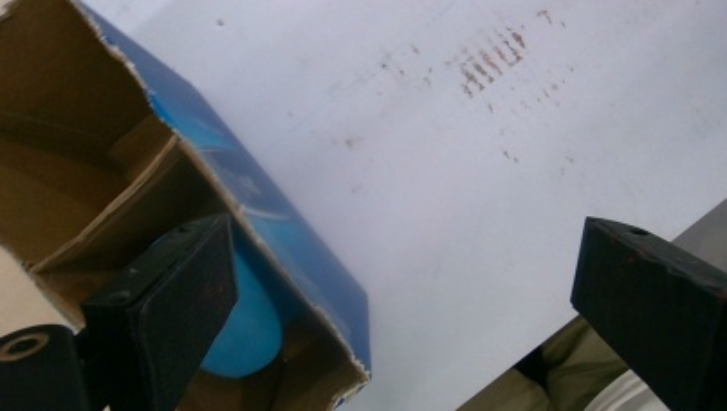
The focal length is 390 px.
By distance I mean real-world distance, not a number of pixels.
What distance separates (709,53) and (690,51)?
0.019 meters

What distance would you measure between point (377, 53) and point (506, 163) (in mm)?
154

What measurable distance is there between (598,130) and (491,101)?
106 millimetres

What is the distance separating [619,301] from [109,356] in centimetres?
9.6

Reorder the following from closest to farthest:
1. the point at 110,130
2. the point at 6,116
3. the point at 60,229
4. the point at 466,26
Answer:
1. the point at 60,229
2. the point at 6,116
3. the point at 110,130
4. the point at 466,26

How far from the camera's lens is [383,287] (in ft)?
1.167

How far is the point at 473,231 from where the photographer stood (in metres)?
0.359

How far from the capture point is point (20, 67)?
21.7 cm

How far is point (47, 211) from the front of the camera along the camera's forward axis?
0.211 meters

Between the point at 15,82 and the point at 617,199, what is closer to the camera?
the point at 15,82

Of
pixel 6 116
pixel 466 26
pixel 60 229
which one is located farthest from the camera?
pixel 466 26

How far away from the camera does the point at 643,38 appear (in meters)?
0.365

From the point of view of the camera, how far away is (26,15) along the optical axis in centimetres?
19.7

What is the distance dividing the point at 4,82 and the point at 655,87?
1.640 ft

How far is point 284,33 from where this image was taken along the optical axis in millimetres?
348

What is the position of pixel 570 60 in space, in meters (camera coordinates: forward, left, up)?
(0.362, -0.193, 0.135)

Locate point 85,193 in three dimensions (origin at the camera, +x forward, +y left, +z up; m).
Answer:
(0.257, 0.183, 0.008)

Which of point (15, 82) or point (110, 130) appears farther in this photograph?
point (110, 130)

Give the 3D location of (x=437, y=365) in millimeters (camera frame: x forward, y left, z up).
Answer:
(360, -68, -147)

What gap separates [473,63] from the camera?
0.356 metres

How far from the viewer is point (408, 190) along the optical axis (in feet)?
1.167

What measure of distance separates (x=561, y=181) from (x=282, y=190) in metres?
0.258

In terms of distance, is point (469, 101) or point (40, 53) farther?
point (469, 101)
